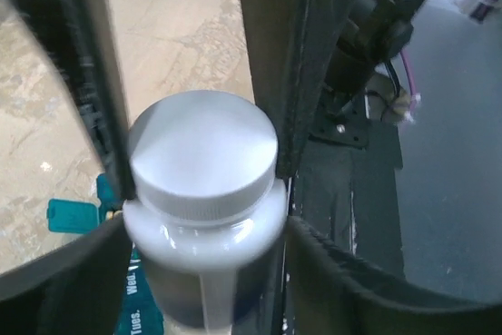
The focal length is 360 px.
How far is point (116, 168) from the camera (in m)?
0.085
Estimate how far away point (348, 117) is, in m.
0.419
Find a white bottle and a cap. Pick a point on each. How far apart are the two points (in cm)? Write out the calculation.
White bottle: pixel (206, 216), depth ~ 8.6 cm
Cap: pixel (204, 145), depth ~ 8.9 cm
Gap in the image plane ~ 1.7 cm
Depth gap = 8.9 - 8.6 = 0.3 cm
Distance = sqrt(gap in the image plane**2 + depth gap**2) = sqrt(1.7**2 + 0.3**2) = 1.7 cm
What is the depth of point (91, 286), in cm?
10.0
